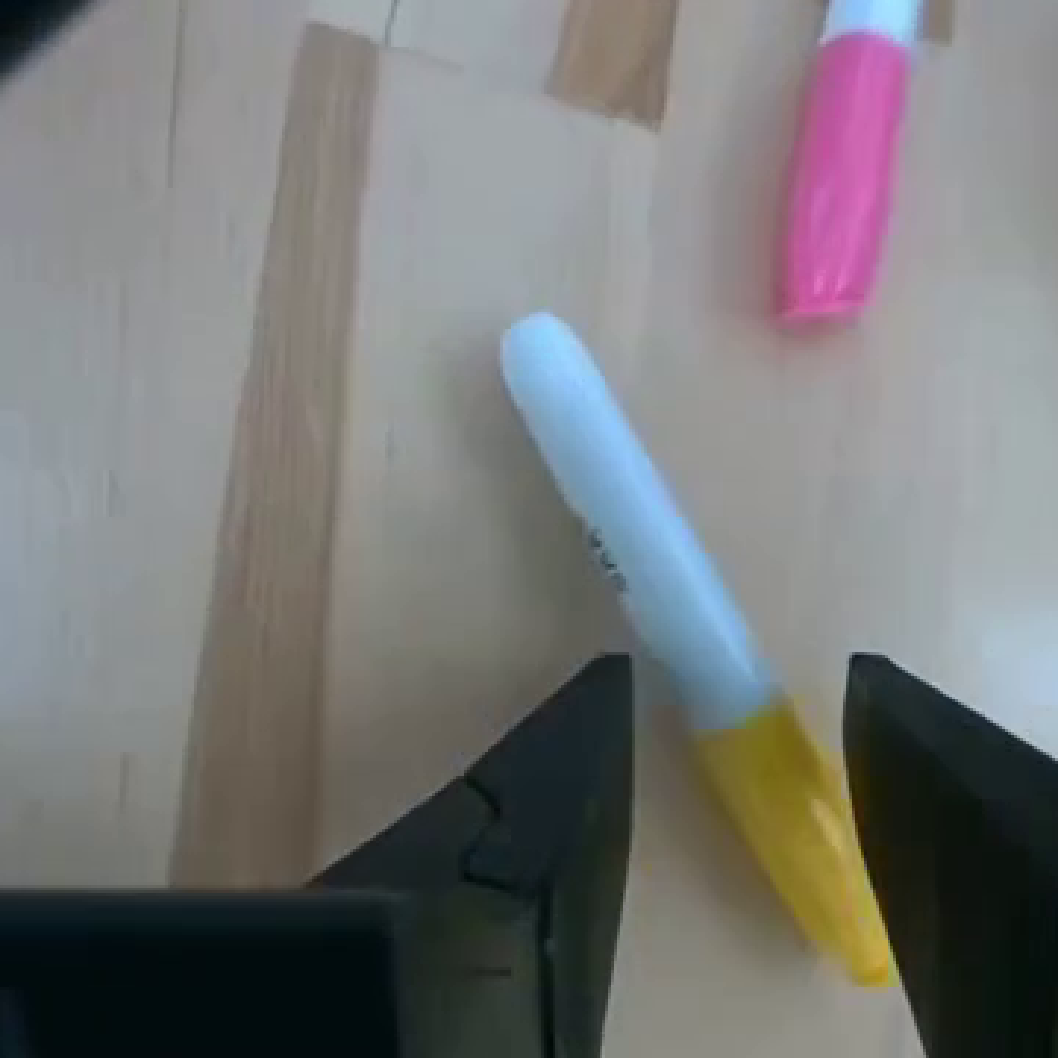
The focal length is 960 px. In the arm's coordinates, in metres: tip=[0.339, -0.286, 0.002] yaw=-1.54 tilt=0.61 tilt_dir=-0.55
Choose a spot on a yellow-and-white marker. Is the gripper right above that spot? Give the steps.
Yellow-and-white marker: at (765, 765)
Spot straight below the gripper: (746, 705)
Error right in the picture: about 0.001 m
Error up in the picture: about -0.007 m
Picture right, in the arm's axes = (cos(yaw), sin(yaw)) = (cos(-1.54), sin(-1.54)) = (0.031, -1.000)
Picture up, in the arm's axes = (-sin(yaw), cos(yaw)) = (1.000, 0.031)
Move = error right * picture right + error up * picture up = 0.001 * (0.031, -1.000) + (-0.007) * (1.000, 0.031) = (-0.007, -0.001) m
Target = tip + move = (0.339, -0.286) + (-0.007, -0.001) = (0.332, -0.287) m
Distance to move = sqrt((-0.007)^2 + (-0.001)^2) = 0.007 m
Lined up (within 0.02 m)? 0.007 < 0.02, so yes
